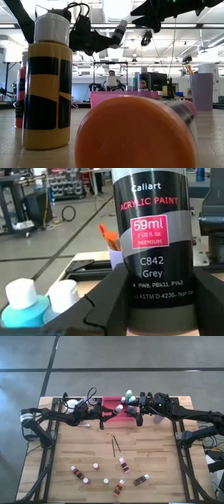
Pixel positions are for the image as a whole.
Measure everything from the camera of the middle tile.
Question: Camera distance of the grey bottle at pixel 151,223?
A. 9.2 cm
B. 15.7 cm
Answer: A

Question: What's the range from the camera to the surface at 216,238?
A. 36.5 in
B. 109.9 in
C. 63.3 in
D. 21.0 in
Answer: D

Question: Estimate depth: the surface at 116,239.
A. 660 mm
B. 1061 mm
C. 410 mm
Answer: C

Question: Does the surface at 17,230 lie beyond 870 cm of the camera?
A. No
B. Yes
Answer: A

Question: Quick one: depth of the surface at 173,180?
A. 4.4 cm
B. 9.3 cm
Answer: B

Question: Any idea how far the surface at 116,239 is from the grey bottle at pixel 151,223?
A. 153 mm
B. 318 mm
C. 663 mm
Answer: B

